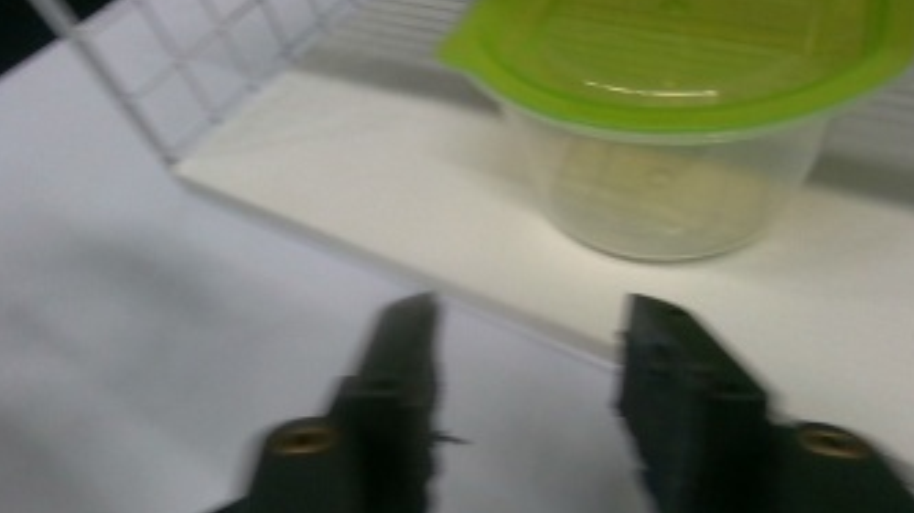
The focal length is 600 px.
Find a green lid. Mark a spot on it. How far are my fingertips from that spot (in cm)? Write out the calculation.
Where the fingertips would meet: pixel (518, 352), depth ~ 11.2 cm
Green lid: pixel (695, 64), depth ~ 13.1 cm
Forward = object depth - fingertip depth = 13.1 - 11.2 = 1.9 cm
Right of the fingertips ~ 4.1 cm
Down from the fingertips ~ -6.2 cm
Straight-line distance = sqrt(forward**2 + right**2 + down**2) = sqrt(1.9**2 + 4.1**2 + (-6.2)**2) = 7.7 cm
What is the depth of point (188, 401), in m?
0.195
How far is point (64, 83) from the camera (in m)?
0.348
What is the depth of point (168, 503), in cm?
17.4
